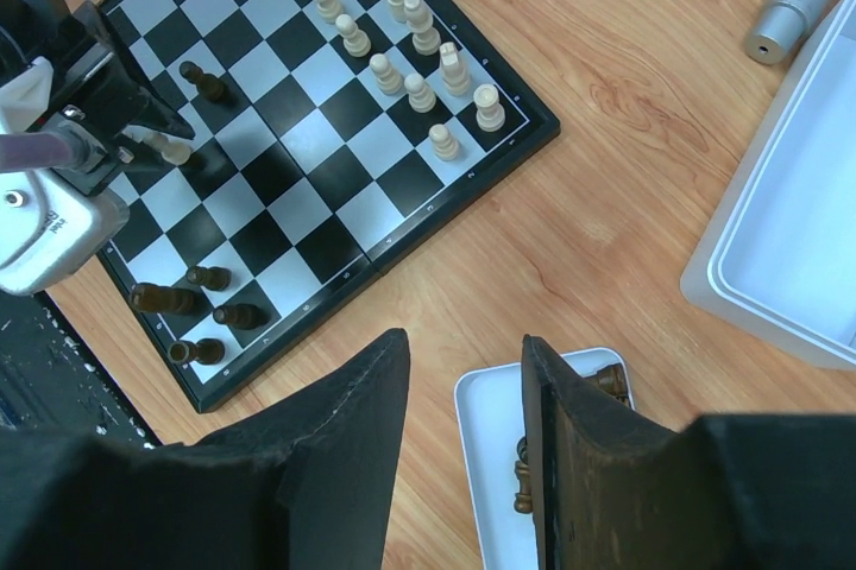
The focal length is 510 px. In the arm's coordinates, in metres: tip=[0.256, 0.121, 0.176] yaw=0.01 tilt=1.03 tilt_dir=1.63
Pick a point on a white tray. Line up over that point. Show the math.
White tray: at (486, 392)
Where the gripper would land: (497, 351)
Gap right in the image ≈ -0.007 m
Gap up in the image ≈ -0.024 m
Image right, in the arm's axes = (cos(yaw), sin(yaw)) = (cos(0.01), sin(0.01)) = (1.000, 0.010)
Image up, in the arm's axes = (-sin(yaw), cos(yaw)) = (-0.010, 1.000)
Move = gap right × image right + gap up × image up = -0.007 × (1.000, 0.010) + (-0.024) × (-0.010, 1.000) = (-0.007, -0.024) m
New position = tip + move = (0.256, 0.121) + (-0.007, -0.024) = (0.249, 0.097) m
Length of the move = √((-0.007)² + (-0.024)²) = 0.025 m
Lined up already (within 0.02 m)? 0.025 ≥ 0.02, so no
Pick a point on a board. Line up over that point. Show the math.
Board: at (315, 189)
Where the gripper would land: (497, 351)
Gap right in the image ≈ -0.113 m
Gap up in the image ≈ 0.101 m
Image right, in the arm's axes = (cos(yaw), sin(yaw)) = (cos(0.01), sin(0.01)) = (1.000, 0.010)
Image up, in the arm's axes = (-sin(yaw), cos(yaw)) = (-0.010, 1.000)
Move = gap right × image right + gap up × image up = -0.113 × (1.000, 0.010) + 0.101 × (-0.010, 1.000) = (-0.114, 0.100) m
New position = tip + move = (0.256, 0.121) + (-0.114, 0.100) = (0.142, 0.221) m
Length of the move = √((-0.114)² + 0.100²) = 0.152 m
Lined up already (within 0.02 m)? 0.152 ≥ 0.02, so no
